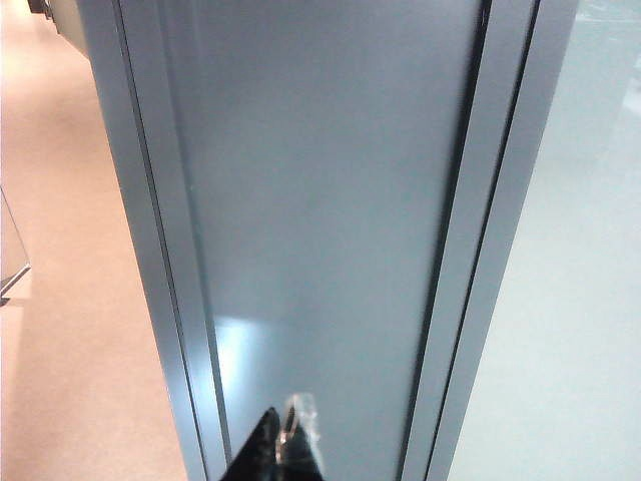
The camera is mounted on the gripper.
Measured from the camera, the point at (27, 181) sits behind the point at (350, 401) by 177.2cm.
Measured from the camera, the point at (319, 382) sits behind the blue-grey metal wall panel seen at (331, 199) by 11.2cm.
Measured from the camera, the point at (78, 271) sits behind the point at (364, 229) by 127.2cm.
Measured from the camera, the point at (388, 203) sits behind the point at (472, 77) by 5.6cm.
As the crow flies, the blue-grey metal wall panel seen at (331, 199) to the point at (472, 77) is 13.5cm.
In the real scene, the point at (319, 382) and the point at (388, 203) are separated by 21.8cm, point to point.
